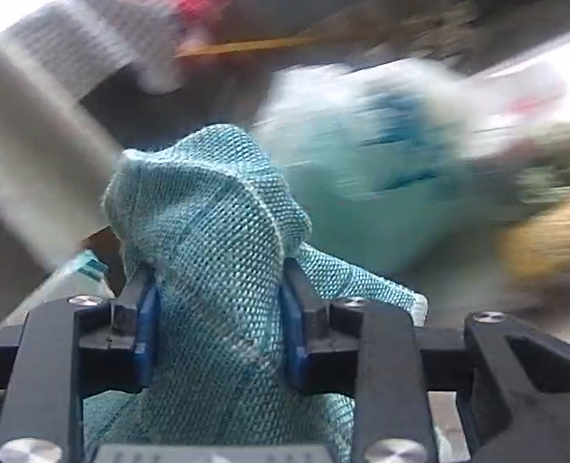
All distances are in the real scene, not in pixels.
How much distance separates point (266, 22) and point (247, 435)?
1.917 meters

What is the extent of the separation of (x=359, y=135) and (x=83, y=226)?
874 mm

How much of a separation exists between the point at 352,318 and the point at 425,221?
0.350 meters

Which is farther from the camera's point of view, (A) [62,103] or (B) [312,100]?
(A) [62,103]

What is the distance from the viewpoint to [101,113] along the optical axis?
1.382 meters

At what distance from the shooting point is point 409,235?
0.437 meters

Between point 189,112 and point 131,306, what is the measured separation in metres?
1.749

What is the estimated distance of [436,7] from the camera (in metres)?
1.655

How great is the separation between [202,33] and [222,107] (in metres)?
0.281

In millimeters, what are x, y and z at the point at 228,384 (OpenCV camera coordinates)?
(-10, 29, 113)

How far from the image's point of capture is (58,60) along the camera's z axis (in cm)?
127.0

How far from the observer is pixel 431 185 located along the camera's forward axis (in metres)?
0.435

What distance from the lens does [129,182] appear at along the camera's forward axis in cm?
13.1

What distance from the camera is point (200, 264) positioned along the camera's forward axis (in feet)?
0.390

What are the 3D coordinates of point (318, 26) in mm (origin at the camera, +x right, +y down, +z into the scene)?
(117, -647, 1889)

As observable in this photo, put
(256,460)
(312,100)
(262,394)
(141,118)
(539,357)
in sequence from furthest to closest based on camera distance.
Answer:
(141,118) > (312,100) > (262,394) > (539,357) > (256,460)

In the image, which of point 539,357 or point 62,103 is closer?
point 539,357

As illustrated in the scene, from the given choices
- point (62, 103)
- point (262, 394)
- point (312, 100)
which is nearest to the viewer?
point (262, 394)

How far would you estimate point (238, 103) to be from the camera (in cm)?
211.2

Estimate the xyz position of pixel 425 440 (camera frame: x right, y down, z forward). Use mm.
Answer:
(17, 24, 67)

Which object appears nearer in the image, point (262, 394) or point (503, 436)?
point (503, 436)

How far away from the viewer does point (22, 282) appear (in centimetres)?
112.2

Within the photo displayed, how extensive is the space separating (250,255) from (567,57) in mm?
543
